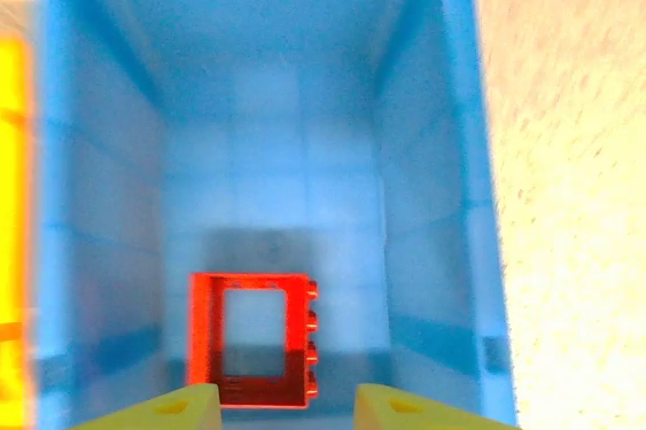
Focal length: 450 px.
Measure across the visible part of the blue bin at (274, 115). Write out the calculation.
Actual size ≈ 15.2 cm
Edges: (38, 225), (495, 225)
Apparent size = 495 - 38 = 457 px
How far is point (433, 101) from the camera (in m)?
0.18
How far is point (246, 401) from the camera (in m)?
0.22
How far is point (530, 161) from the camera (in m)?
0.26
